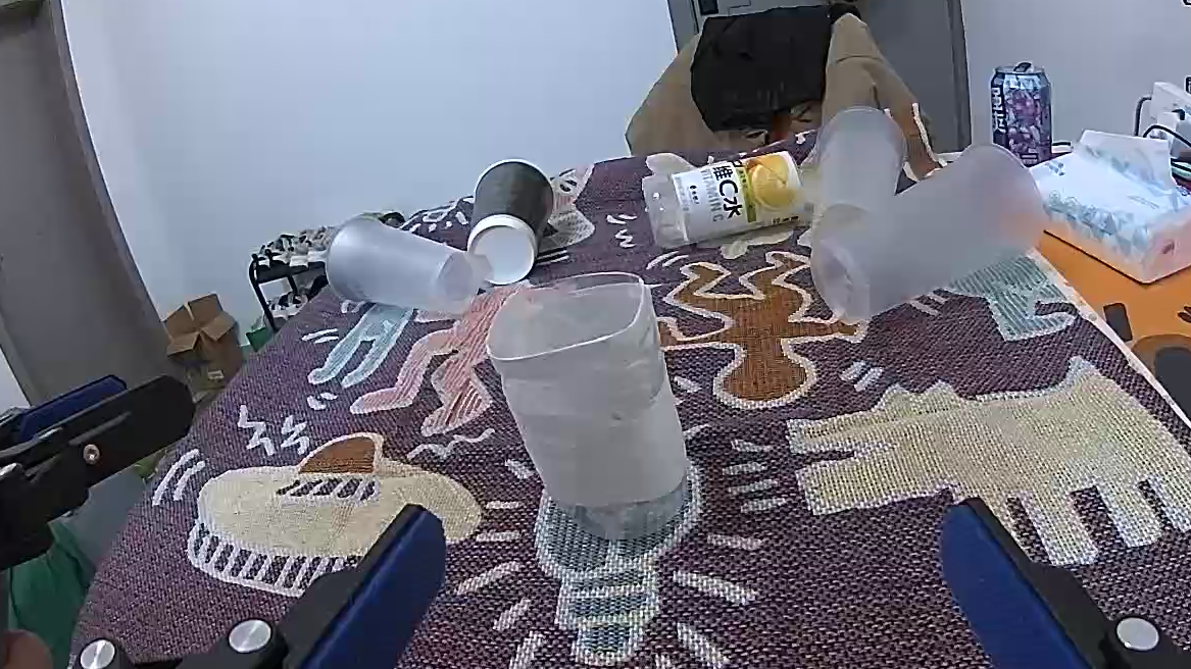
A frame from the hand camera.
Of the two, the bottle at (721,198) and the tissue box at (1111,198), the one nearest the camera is the tissue box.
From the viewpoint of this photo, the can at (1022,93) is 20.7 inches away.
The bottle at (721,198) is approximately 2.5 inches in width.
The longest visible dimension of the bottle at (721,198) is 5.2 inches.
